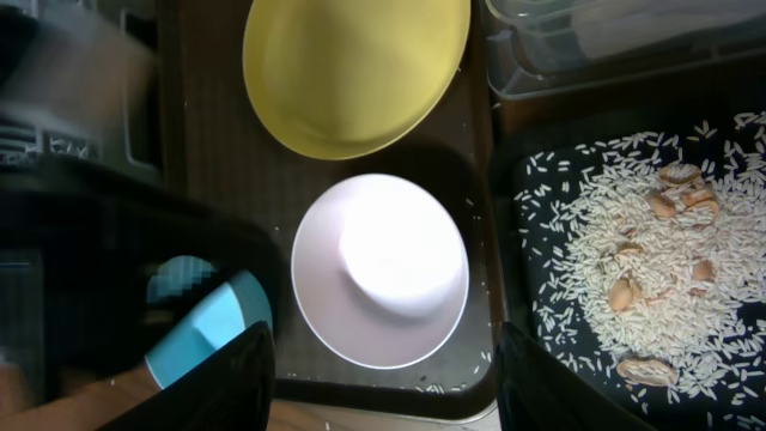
1. From the fingertips, how would one move along the gripper's axes to arrive at the round yellow plate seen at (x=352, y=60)? Give it in centimeters. Return JSON. Use signs: + is right and up and forward.
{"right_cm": -2.2, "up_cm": 5.5, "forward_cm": 24.8}
2. How far am I from the brown tray seen at (x=230, y=167), measured at the fingertips? Give it in centimeters. Return JSON.
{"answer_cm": 29.8}
3. How far must the jaws travel forward to reach the level of the black tray seen at (x=713, y=105)? Give it in centimeters. Return JSON.
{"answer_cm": 14.2}
4. How far do I shift left or right to line up with the black tray seen at (x=713, y=105)? Give it in centimeters. Return JSON. Use signs: + is right.
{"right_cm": 17.9}
